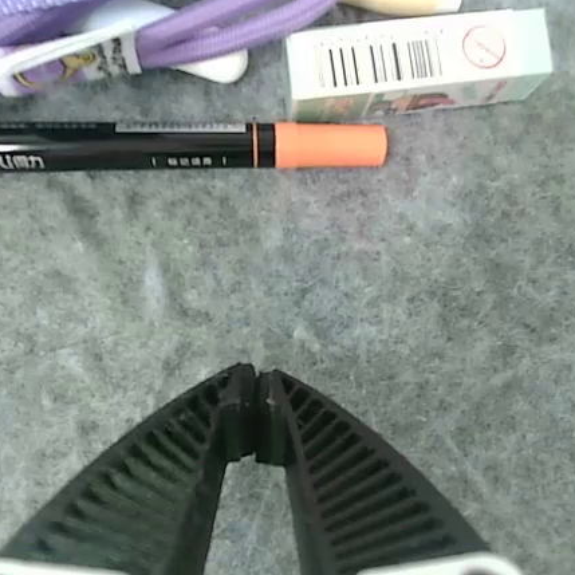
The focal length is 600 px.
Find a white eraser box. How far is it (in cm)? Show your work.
Position in the image: (420, 62)
Edges: (288, 78), (552, 49)
Size in the image = √((552 − 288)² + (78 − 49)²) = 266 px
Physical size ≈ 6.2 cm
Depth = focal length × physical size / size in the image = 600 × 6.2 / 266 = 14.0 cm
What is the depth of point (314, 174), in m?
0.147
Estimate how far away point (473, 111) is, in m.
0.153
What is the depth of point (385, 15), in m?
0.153
